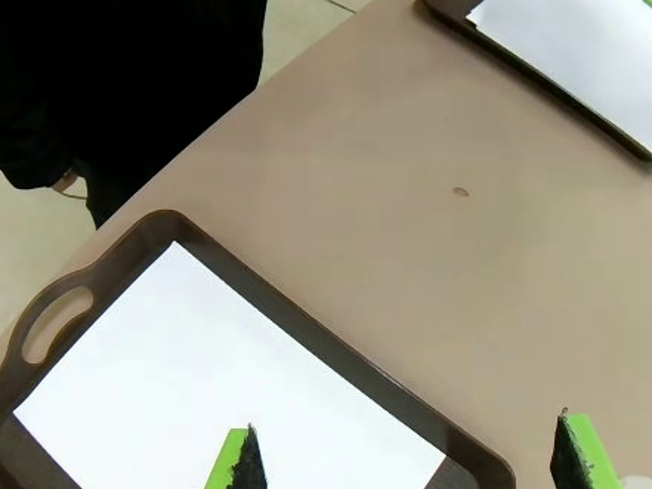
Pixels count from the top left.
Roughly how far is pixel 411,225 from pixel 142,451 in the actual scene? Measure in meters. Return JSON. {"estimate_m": 0.313}
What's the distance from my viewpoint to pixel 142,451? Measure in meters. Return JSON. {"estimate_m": 0.381}
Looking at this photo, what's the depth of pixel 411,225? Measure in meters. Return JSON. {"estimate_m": 0.504}
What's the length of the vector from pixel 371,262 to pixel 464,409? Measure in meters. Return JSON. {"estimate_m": 0.155}
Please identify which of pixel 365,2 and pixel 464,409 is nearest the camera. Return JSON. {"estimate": "pixel 464,409"}
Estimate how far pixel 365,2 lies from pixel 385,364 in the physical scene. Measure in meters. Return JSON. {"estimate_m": 1.848}
